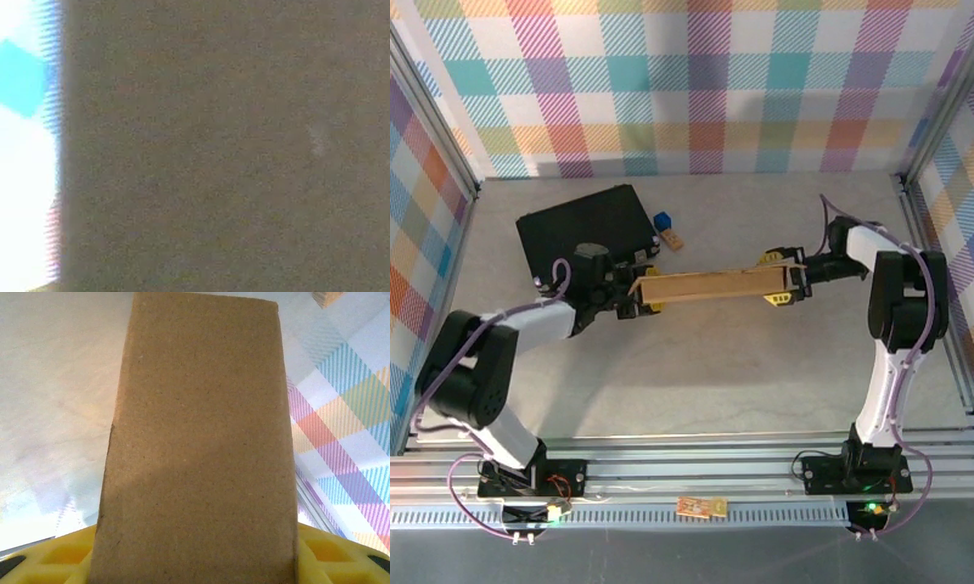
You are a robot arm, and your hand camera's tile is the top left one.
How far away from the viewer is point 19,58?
0.832m

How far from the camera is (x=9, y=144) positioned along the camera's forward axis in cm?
86.5

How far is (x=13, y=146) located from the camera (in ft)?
2.842

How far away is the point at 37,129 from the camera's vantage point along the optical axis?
861 millimetres

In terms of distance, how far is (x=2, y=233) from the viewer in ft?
2.956
